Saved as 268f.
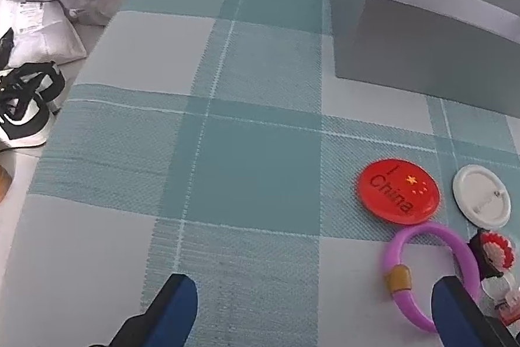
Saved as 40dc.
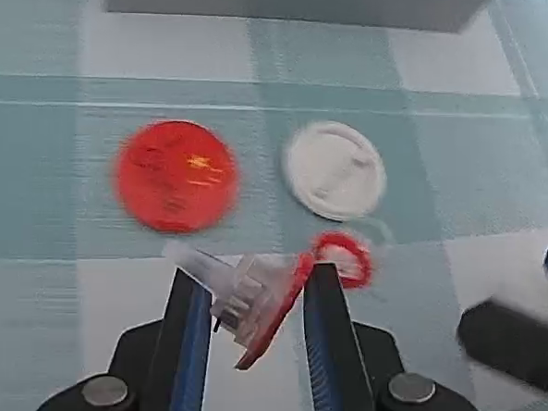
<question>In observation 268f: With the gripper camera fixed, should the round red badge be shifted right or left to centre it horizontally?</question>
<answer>Left</answer>
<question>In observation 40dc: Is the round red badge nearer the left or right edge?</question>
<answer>Left</answer>
